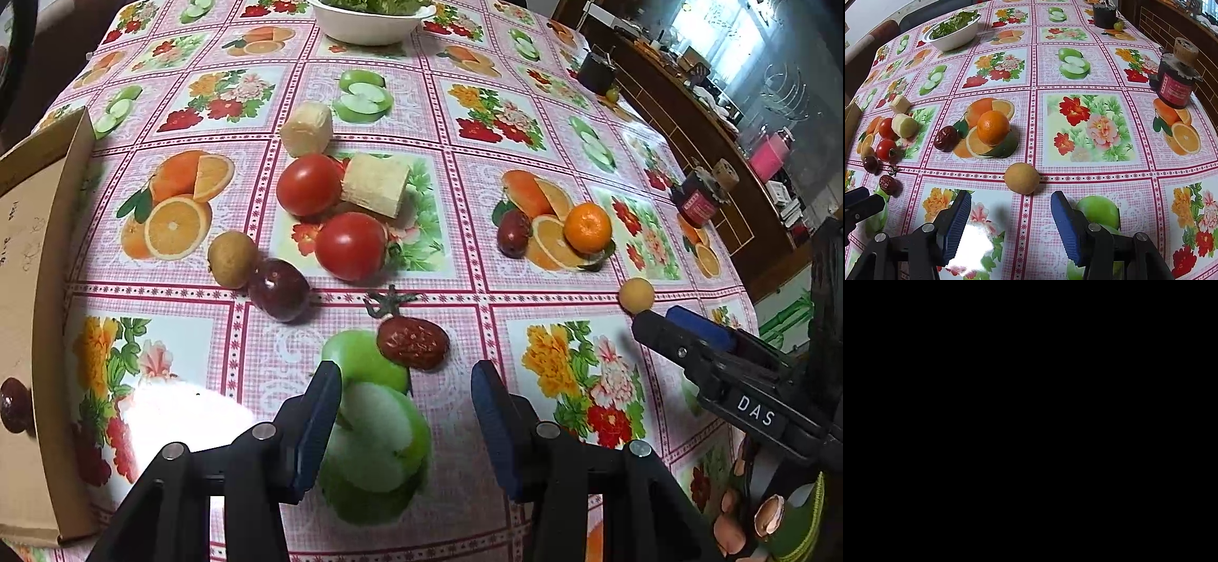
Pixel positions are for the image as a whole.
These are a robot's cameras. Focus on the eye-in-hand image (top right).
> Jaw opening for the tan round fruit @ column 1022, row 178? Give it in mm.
29mm
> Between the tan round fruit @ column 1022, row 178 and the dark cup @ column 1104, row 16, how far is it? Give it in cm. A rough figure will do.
40cm
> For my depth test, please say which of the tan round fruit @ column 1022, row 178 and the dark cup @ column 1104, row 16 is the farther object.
the dark cup
